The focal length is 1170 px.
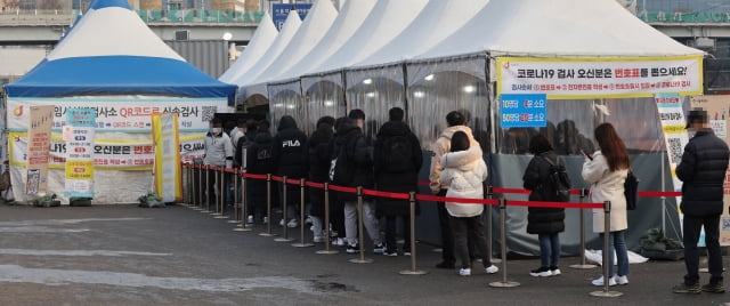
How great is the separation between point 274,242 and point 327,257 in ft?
6.68

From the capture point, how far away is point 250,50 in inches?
1485

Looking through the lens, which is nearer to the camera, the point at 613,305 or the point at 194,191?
the point at 613,305

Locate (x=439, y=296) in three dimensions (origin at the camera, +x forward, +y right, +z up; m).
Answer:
(10.69, 0.68, -1.31)

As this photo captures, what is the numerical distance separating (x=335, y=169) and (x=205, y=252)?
1.96 m

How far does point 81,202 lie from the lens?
24250 mm

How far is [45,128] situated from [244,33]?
166 feet

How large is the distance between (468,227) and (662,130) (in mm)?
2969

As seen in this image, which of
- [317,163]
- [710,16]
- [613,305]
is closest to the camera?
[613,305]

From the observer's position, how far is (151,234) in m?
17.4

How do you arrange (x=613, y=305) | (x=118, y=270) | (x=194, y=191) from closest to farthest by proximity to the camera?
1. (x=613, y=305)
2. (x=118, y=270)
3. (x=194, y=191)

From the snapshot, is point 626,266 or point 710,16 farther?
point 710,16

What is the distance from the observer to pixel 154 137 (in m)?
24.6

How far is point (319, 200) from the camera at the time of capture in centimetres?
1547

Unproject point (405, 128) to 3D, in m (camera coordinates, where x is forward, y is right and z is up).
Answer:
(13.41, 0.47, 0.28)

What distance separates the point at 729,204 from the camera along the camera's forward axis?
12.8 meters

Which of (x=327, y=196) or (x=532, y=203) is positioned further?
(x=327, y=196)

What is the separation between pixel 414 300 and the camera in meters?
10.4

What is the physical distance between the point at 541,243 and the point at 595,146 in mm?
2496

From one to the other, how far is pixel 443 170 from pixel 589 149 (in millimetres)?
2504

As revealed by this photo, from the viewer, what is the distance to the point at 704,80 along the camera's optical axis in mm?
14375

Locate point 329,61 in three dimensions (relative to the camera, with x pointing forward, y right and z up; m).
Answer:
(20.58, -0.63, 1.62)

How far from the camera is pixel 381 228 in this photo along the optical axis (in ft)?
56.1
